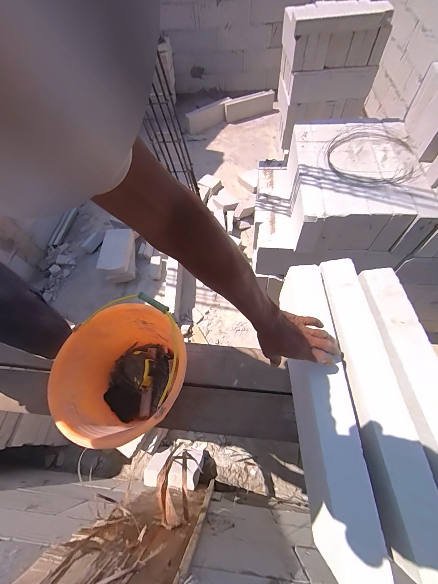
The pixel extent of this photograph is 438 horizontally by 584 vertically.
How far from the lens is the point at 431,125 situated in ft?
2.83

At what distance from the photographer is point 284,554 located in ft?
2.22

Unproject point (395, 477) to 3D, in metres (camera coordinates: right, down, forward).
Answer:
(0.316, 0.331, 0.448)

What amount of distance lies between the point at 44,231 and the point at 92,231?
0.37m

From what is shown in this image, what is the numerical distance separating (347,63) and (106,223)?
1934 mm

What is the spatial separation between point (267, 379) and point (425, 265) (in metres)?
0.84

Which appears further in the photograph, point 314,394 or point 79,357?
point 79,357

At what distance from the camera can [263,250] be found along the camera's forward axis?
1.07 m

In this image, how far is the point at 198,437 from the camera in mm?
1394

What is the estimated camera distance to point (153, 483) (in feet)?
3.74

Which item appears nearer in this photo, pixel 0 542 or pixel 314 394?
pixel 314 394

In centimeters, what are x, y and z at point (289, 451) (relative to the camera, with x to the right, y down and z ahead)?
(37.0, 84.0, 131.8)

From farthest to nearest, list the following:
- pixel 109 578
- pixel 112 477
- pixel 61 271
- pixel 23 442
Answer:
pixel 61 271
pixel 112 477
pixel 23 442
pixel 109 578

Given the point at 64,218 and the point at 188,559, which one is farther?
the point at 64,218

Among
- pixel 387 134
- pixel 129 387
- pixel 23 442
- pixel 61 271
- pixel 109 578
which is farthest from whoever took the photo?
pixel 61 271

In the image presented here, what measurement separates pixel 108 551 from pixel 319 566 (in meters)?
0.52

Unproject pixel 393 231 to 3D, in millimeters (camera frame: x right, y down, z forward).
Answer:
(619, -213, 890)

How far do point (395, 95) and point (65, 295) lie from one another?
3.04 metres

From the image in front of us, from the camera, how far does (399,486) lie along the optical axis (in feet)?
1.45

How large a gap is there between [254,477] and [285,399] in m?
0.92

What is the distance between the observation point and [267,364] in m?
0.73

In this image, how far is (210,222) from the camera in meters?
0.28

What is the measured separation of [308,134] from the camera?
1.08 metres
